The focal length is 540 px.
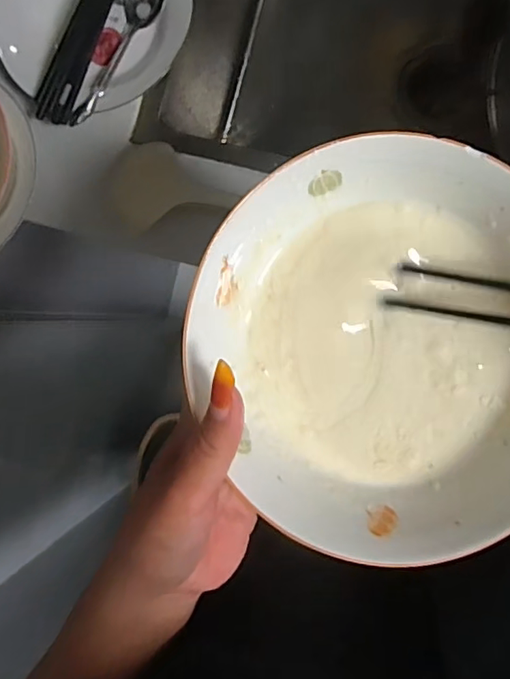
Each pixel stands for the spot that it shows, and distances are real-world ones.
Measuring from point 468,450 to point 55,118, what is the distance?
45.9cm

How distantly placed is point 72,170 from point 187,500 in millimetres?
419

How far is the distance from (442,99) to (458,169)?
577mm

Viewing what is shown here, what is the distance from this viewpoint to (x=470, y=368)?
0.26 m

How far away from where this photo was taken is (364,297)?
0.26 m

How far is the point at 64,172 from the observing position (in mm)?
528

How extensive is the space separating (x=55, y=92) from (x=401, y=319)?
415 millimetres

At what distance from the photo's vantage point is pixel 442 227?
25.4cm

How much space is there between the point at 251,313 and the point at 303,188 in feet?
0.22

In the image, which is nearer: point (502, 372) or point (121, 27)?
point (502, 372)

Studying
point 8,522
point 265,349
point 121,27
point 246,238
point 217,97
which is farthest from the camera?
point 8,522

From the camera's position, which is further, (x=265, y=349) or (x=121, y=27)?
(x=121, y=27)

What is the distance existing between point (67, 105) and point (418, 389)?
0.43 metres

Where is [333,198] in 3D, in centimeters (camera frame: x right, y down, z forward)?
(3.9, -6.9, 25.4)

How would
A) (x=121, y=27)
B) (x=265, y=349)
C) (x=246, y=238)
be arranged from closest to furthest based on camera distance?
(x=246, y=238), (x=265, y=349), (x=121, y=27)

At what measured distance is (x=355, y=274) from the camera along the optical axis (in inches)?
10.25

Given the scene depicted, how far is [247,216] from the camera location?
9.22 inches

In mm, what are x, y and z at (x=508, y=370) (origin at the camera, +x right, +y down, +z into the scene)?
(123, 14, 257)

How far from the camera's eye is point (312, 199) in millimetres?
248

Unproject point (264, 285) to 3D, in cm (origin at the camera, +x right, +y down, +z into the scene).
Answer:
(0.5, -2.7, 26.5)

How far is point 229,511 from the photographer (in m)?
0.27

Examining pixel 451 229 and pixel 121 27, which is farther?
pixel 121 27

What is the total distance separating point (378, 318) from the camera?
26.4 centimetres
